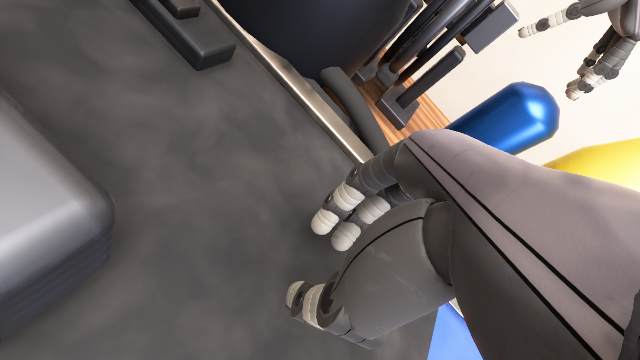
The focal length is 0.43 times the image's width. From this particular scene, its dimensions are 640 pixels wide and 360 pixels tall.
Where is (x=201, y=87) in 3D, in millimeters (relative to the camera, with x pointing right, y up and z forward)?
(-92, 72, 220)

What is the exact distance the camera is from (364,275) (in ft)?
0.271

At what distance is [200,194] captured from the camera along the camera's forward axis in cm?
18.1

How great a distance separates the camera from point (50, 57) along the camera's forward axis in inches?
6.61

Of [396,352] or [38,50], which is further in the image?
[396,352]

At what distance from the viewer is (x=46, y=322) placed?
12.0 centimetres

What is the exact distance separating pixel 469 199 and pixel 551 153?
119.0 cm

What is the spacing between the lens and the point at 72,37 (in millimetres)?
181

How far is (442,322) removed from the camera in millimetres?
251

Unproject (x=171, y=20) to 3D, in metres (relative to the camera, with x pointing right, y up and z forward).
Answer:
(-0.108, 0.116, 0.207)

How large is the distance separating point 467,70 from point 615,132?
46.9cm

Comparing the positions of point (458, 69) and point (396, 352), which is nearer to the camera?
point (396, 352)

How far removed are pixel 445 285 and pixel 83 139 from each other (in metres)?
0.191

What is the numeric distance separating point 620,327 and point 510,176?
0.107 feet

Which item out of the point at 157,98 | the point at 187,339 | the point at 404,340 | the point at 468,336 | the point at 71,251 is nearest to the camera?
the point at 71,251

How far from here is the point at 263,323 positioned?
0.550 ft

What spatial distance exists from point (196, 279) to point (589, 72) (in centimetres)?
54.9

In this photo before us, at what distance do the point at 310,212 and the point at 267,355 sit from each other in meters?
0.100

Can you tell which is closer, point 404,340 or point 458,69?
point 404,340

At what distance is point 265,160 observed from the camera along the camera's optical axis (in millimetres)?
222

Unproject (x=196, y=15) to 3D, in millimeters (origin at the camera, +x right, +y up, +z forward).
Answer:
(-96, 128, 221)

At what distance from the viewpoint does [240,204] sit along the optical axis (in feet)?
0.636

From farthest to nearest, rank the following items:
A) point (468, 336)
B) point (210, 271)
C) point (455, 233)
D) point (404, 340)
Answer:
point (468, 336), point (404, 340), point (210, 271), point (455, 233)
